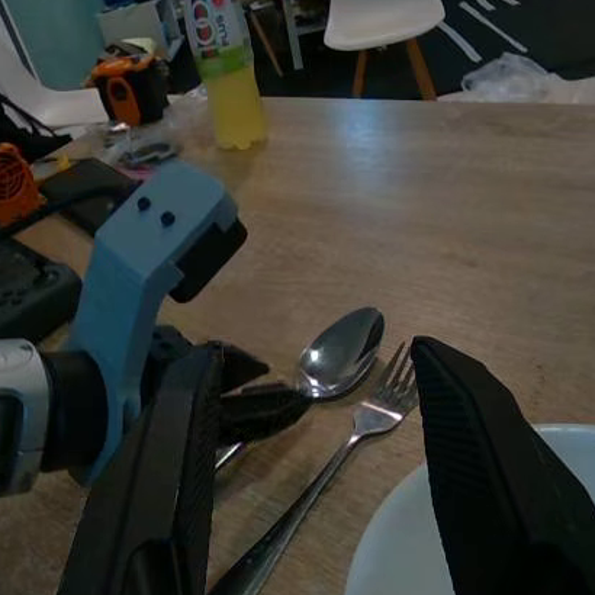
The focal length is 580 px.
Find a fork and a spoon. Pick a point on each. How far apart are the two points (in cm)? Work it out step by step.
Fork: at (378, 415), depth ≈ 27.7 cm
Spoon: at (338, 357), depth ≈ 30.3 cm
Offset in the image plane ≈ 2.9 cm
Depth offset = 30.3 - 27.7 = 2.6 cm
Total distance = √(offset in the image plane² + depth offset²) = √(2.9² + 2.6²) = 3.9 cm
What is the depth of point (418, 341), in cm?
10.4
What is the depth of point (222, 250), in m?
0.223
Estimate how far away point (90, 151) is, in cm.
68.0
